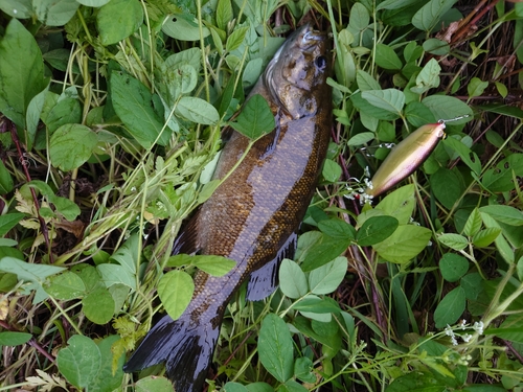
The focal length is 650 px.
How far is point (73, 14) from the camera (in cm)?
40.6
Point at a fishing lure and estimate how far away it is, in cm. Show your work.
Position in the image: (408, 156)
Endpoints: (367, 193), (468, 115)
Span in the image = sqrt((468 - 367)**2 + (193 - 115)**2) = 128 px
Real span ~ 9.5 cm
Depth = focal length * real span / span in the image = 650 * 9.5 / 128 = 48.2 cm
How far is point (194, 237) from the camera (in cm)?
46.7
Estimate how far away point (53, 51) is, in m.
0.44
